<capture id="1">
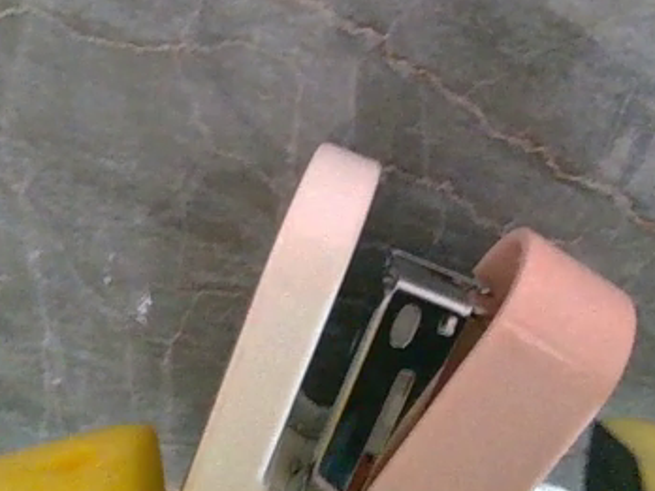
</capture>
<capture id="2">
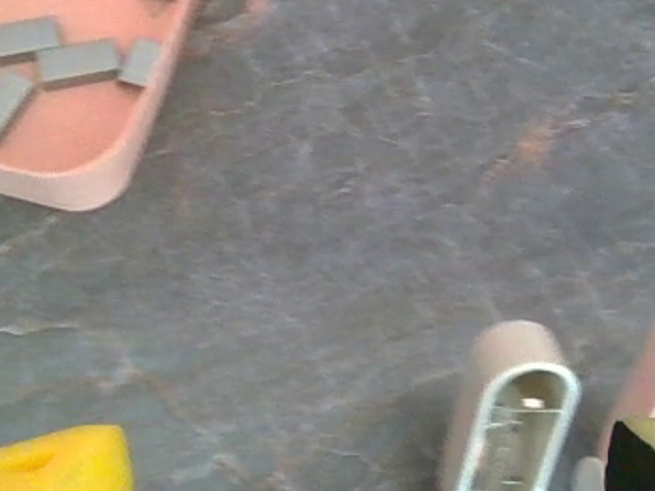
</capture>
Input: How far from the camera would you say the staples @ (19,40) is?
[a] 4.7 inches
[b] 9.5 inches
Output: [b]
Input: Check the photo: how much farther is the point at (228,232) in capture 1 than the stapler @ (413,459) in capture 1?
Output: 0.8 inches.
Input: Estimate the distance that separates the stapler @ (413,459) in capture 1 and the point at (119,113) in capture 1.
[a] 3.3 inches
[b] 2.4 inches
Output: [b]
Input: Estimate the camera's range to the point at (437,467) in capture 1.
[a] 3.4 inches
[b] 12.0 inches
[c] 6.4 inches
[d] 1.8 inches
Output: [a]
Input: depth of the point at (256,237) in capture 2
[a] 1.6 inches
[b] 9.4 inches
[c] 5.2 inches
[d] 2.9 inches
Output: [b]
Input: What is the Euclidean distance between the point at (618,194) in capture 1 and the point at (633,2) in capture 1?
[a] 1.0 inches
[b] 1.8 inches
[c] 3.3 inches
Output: [a]
